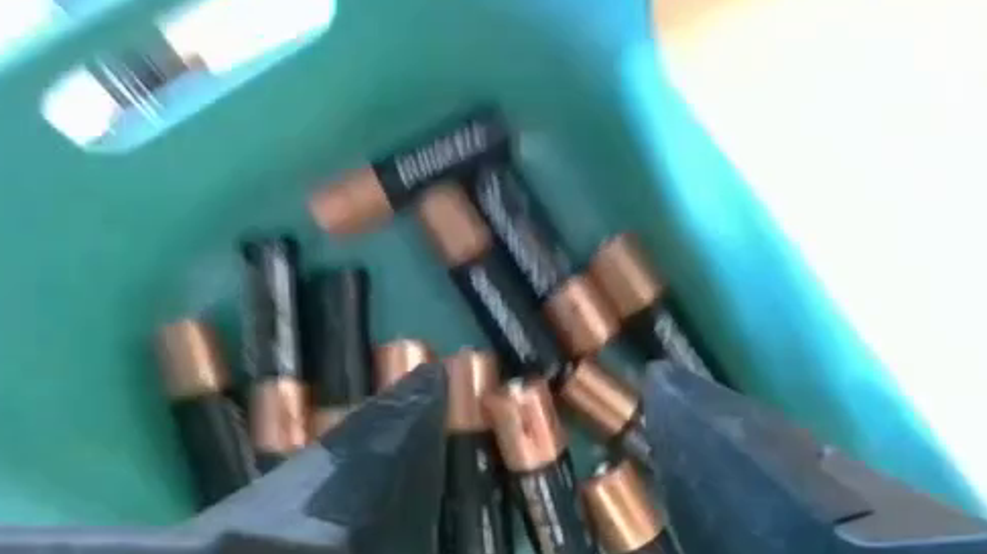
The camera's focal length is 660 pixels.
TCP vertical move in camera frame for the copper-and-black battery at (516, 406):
down
